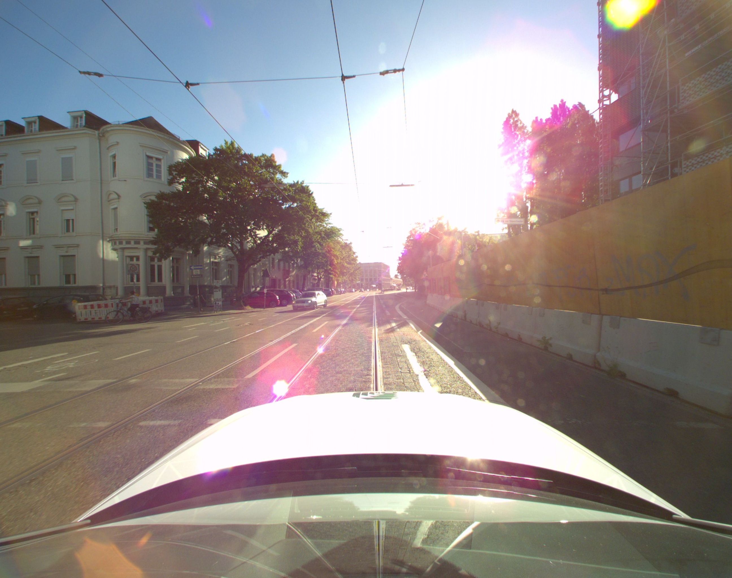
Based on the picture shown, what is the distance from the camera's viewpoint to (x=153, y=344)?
8043mm

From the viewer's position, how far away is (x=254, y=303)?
23.2m

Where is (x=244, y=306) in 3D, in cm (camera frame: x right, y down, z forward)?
(-971, 146, 2105)

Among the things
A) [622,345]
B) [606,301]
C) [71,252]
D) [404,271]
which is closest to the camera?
[622,345]

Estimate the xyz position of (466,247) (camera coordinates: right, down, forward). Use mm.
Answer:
(11636, -4868, 33408)

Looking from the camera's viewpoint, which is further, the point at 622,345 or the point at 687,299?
the point at 622,345

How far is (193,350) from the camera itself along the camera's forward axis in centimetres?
707

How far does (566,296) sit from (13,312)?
28.0m

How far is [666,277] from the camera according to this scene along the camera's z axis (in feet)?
13.0

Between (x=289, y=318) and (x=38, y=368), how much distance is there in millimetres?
8675

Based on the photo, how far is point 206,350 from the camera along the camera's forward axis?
6.92m

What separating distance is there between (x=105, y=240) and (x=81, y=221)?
194 centimetres

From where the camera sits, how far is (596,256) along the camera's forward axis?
17.1 feet

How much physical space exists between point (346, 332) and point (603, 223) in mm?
7081

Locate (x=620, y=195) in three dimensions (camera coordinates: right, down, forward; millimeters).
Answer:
(4157, -1516, 4562)

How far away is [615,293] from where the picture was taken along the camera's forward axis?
4.86 m

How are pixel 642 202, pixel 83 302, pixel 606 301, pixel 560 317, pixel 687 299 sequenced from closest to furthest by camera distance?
1. pixel 687 299
2. pixel 642 202
3. pixel 606 301
4. pixel 560 317
5. pixel 83 302

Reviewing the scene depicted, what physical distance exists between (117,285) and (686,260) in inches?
1076

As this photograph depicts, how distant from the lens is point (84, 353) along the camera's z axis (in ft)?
23.3

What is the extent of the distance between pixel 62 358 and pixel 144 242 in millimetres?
16399

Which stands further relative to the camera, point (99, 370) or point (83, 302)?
point (83, 302)

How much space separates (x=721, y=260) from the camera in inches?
131

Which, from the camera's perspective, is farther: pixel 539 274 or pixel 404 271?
pixel 404 271
